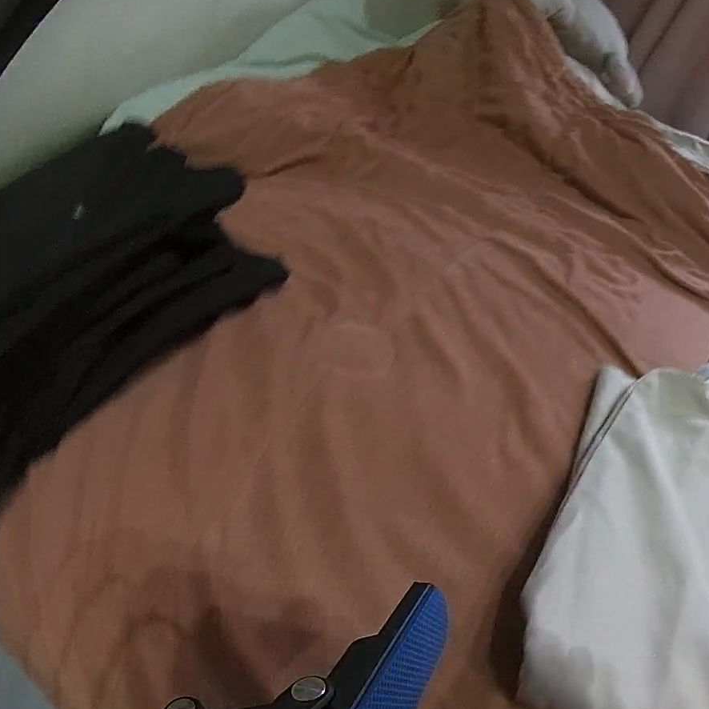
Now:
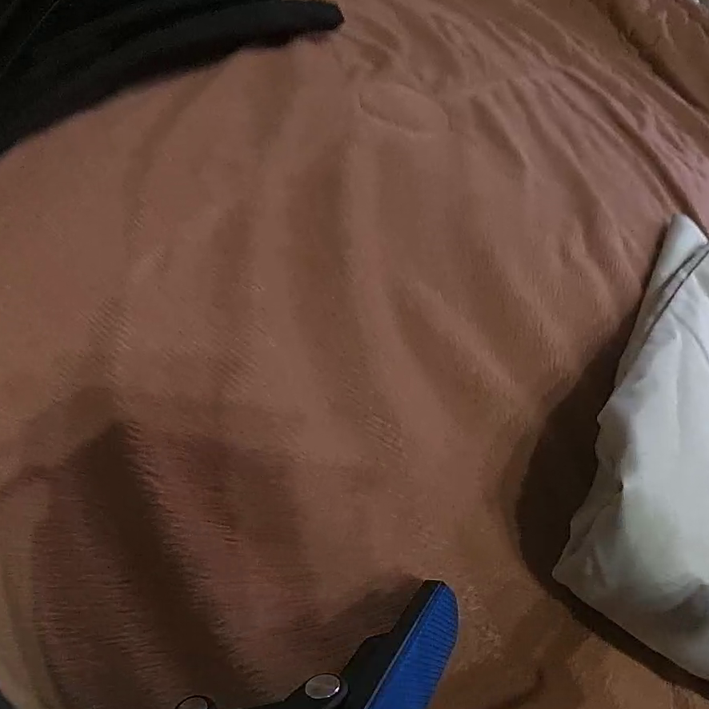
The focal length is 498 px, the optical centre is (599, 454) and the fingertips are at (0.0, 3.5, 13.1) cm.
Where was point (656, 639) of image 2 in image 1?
out of view
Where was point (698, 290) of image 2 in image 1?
[609, 451]
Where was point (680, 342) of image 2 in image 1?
[581, 517]
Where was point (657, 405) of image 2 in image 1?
[555, 584]
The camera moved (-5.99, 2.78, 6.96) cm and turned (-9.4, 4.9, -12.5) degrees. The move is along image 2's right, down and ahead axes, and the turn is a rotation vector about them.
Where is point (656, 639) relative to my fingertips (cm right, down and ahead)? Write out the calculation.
Match in image 1: out of view, so can't triangulate
Depth by eye ≈ 14.1 cm
Right of the camera ≈ 1.7 cm
Down from the camera ≈ 5.5 cm
Offset = (right, down, depth) − fingertips = (1.7, 5.5, 14.1) − (0.0, 3.5, 13.1) = (1.7, 2.0, 1.0) cm
If I closed now, would that point be between the fingertips? no
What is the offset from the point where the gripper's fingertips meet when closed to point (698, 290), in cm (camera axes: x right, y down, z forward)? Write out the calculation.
Match in image 1: (609, 451)
Lens distortion: small
Corrected for the turn = (609, 451) rotated by (9.4, -4.9, 12.5) degrees = (576, 367)
Disparity in x = 576 − 698 = -122 px
Pixels from centre = 576 − 599 = -23 px
Depth = (focal length × move right − pixels from centre × move ahead) ÷ disparity = (498 × (-5.99) − (-23) × 6.96) ÷ (-122) = (-2983.02 − (-160.08)) ÷ (-122) = -2822.94 ÷ (-122) = 23.1 cm
Right of the camera ≈ 4.9 cm
Down from the camera ≈ -8.0 cm
Offset = (right, down, depth) − fingertips = (4.9, -8.0, 23.1) − (0.0, 3.5, 13.1) = (4.9, -11.5, 10.0) cm
If I closed now, would that point be between the fingertips? no
